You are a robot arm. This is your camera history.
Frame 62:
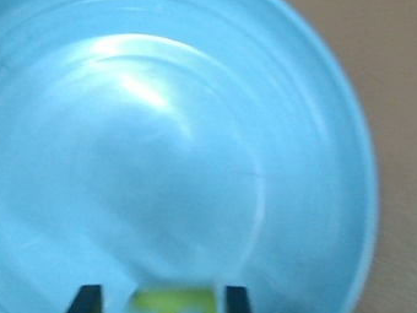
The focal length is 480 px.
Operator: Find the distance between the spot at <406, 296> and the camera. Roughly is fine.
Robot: 21 centimetres
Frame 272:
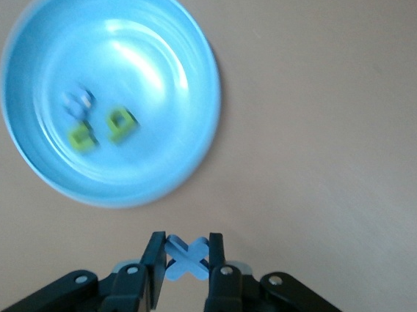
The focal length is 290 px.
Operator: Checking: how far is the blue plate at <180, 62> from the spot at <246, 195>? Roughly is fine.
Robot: 14 centimetres
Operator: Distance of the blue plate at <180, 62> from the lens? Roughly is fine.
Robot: 25 centimetres
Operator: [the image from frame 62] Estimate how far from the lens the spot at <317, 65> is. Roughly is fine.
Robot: 18 centimetres
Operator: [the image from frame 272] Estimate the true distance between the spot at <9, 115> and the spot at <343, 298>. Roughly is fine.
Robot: 36 centimetres
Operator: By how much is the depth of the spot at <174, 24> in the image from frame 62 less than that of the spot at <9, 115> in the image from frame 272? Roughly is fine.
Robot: 6 centimetres
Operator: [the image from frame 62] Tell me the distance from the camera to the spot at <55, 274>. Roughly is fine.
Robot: 21 centimetres
